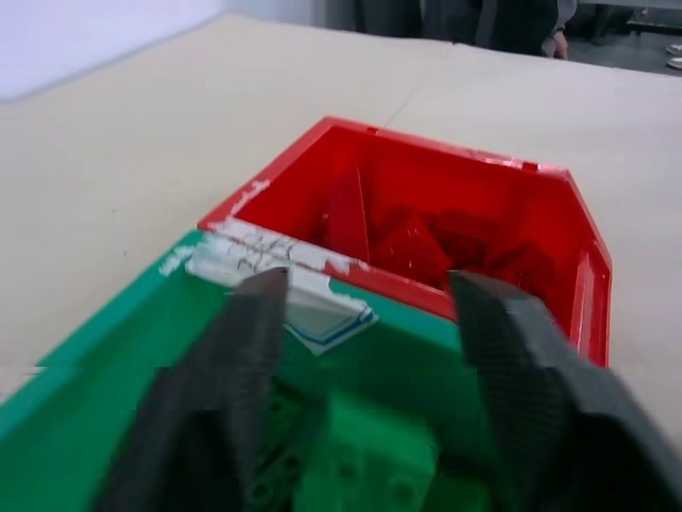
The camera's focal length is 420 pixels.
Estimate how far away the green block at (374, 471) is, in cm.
14.3
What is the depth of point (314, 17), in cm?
87.7
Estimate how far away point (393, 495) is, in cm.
13.4
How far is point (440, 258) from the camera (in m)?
0.222
